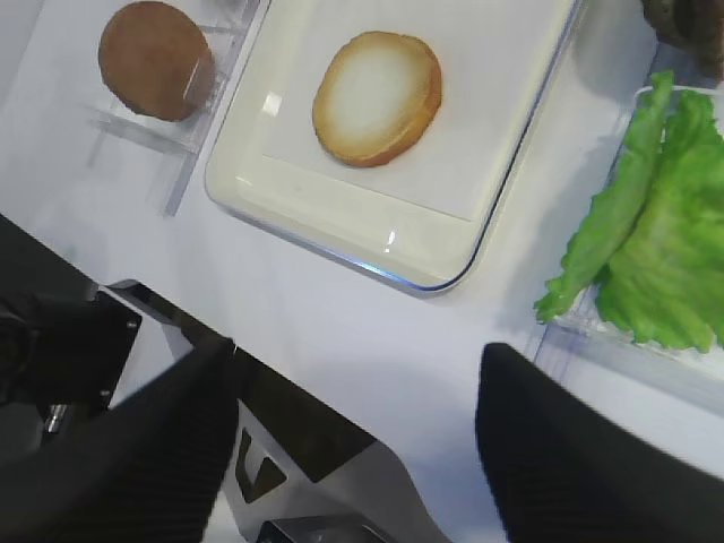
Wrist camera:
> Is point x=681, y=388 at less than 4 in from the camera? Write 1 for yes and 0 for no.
0
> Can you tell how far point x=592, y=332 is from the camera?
I'd estimate 28.3 cm.
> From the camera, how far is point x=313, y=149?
Point x=313, y=149 sits about 42.0 cm away.
